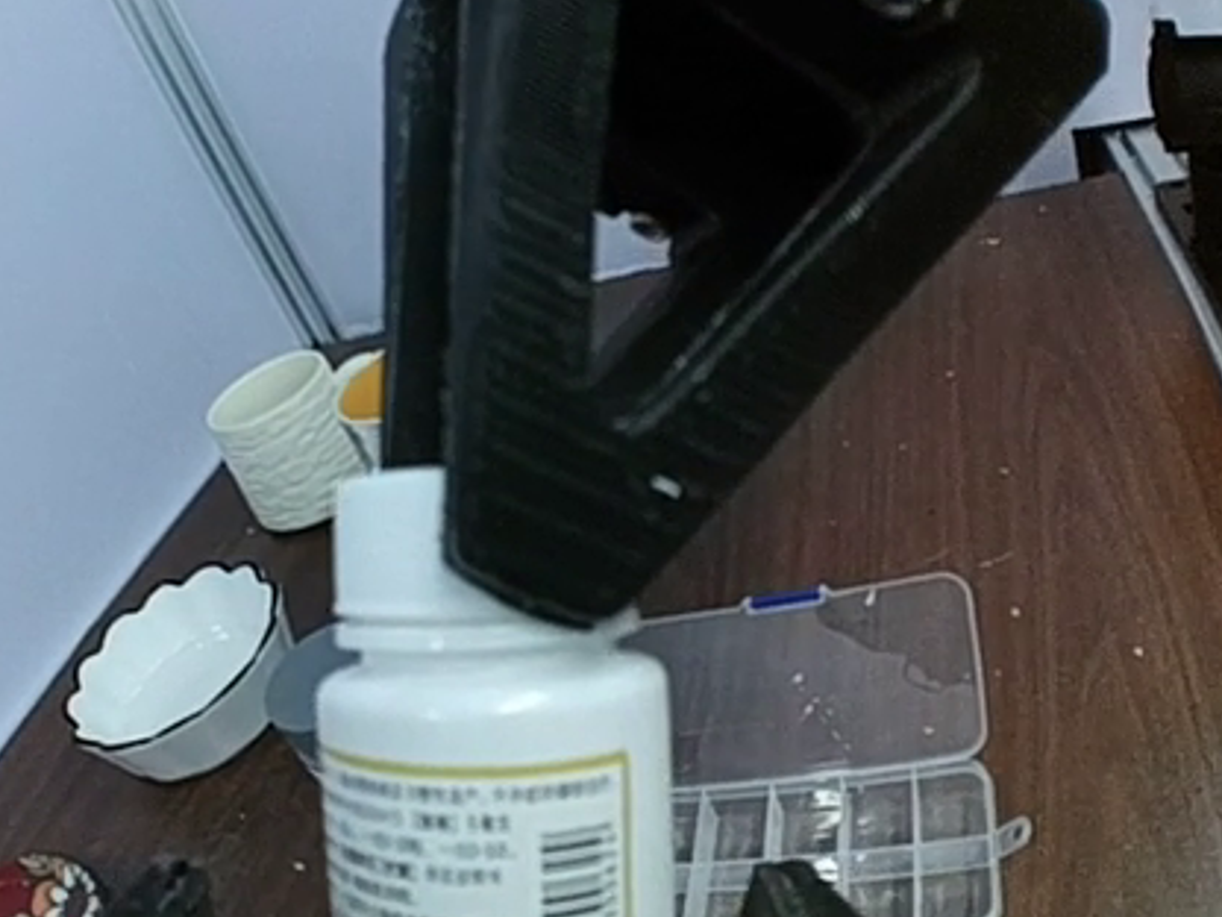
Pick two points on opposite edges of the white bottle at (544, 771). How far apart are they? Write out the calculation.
Actual span ≈ 3.2 cm
Opposite edges: (322, 777), (672, 769)
Span in pixels = √((672 - 322)² + (777 - 769)²) = 350 px
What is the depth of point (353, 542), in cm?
8.8
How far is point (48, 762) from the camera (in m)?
0.54
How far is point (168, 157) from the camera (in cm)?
85.3
